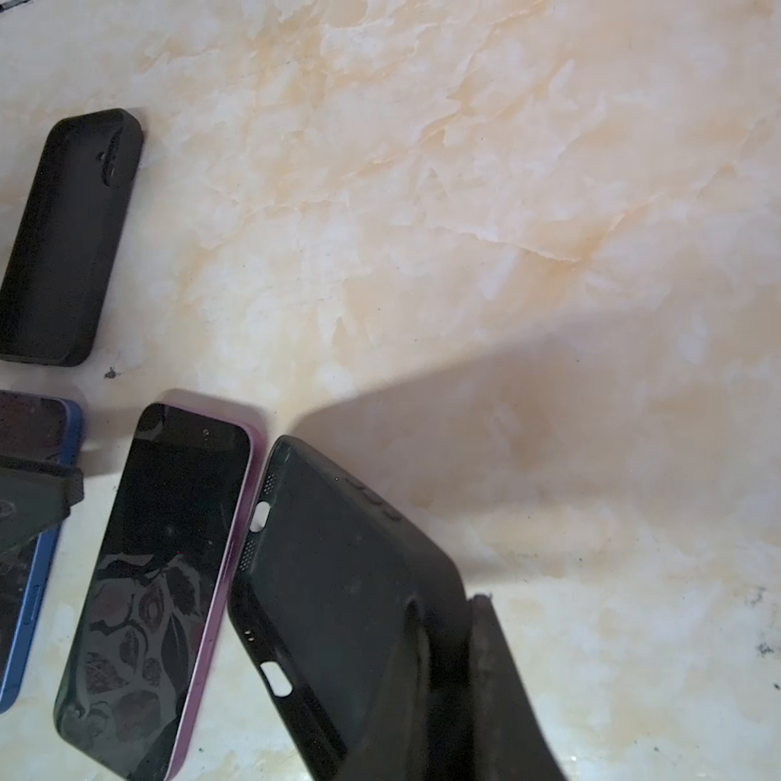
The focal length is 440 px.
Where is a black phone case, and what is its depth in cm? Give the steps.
Position in the image: (47, 313)
Edge pixels: (34, 362), (98, 112)
Apparent span = sqrt((98 - 34)^2 + (362 - 112)^2) = 258 px
Actual span ≈ 15.2 cm
Depth = focal length * actual span / apparent span = 440 * 15.2 / 258 = 25.9 cm
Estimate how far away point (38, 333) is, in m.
0.258
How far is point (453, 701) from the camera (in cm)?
7.3
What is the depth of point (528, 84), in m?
0.212
